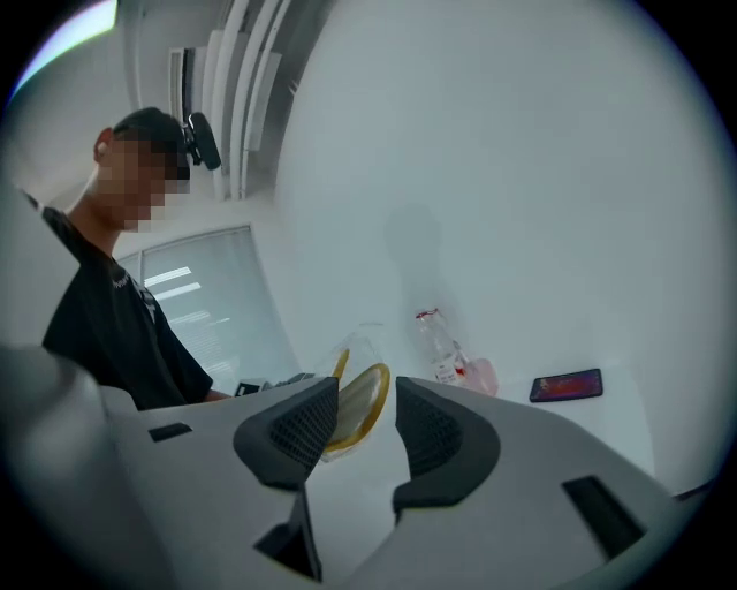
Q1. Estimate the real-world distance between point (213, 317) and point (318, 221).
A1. 1128 millimetres

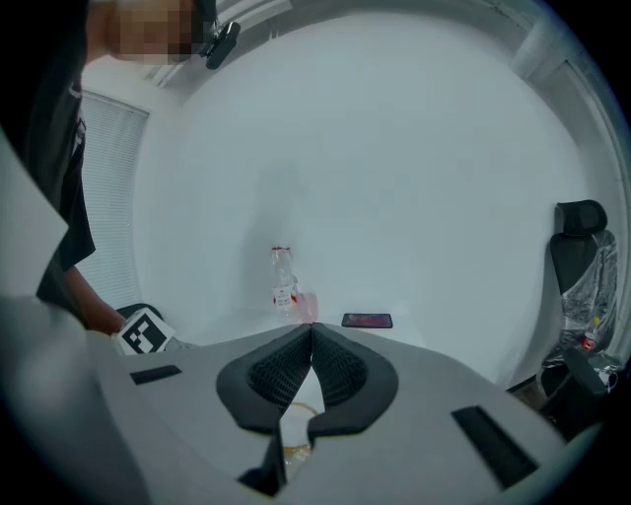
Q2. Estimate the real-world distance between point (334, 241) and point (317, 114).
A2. 518 millimetres

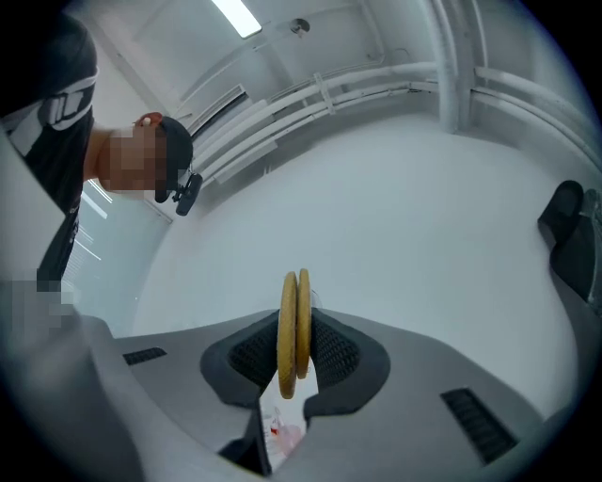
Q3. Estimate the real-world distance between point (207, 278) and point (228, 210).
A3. 749 millimetres

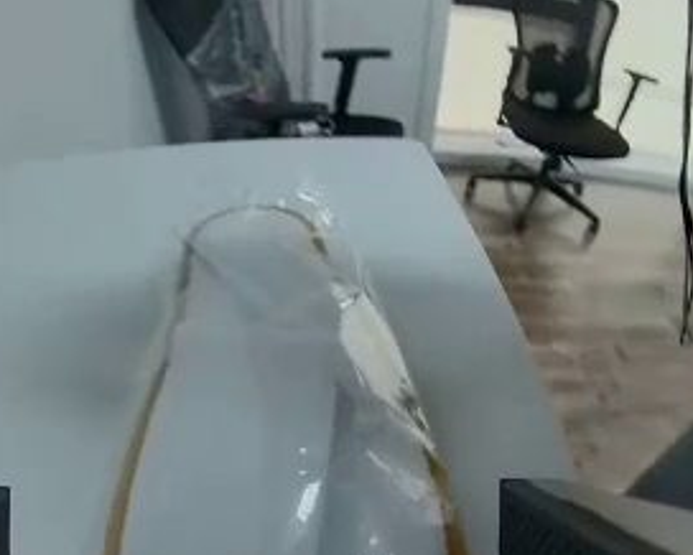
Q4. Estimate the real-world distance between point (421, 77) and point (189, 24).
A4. 1298 millimetres

